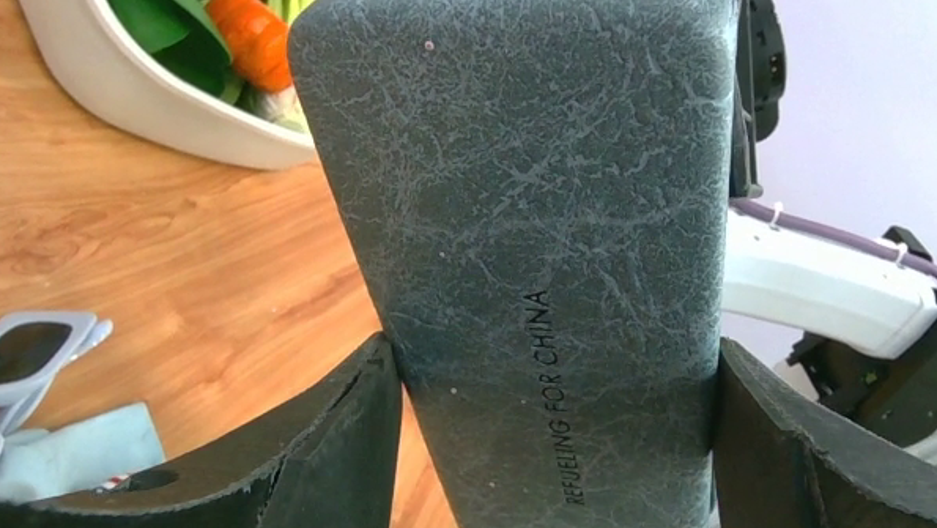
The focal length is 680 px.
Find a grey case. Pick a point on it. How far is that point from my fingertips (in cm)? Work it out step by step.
Where the fingertips would meet: at (558, 347), depth ≈ 14.9 cm
Grey case: at (517, 87), depth ≈ 9.2 cm
Forward = object depth - fingertip depth = 9.2 - 14.9 = -5.7 cm
Right of the fingertips ≈ -0.5 cm
Down from the fingertips ≈ -4.2 cm
Distance = sqrt(forward^2 + right^2 + down^2) = sqrt((-5.7)^2 + (-0.5)^2 + (-4.2)^2) = 7.1 cm
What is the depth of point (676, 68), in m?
0.088
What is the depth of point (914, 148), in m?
0.752
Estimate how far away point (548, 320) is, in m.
0.118
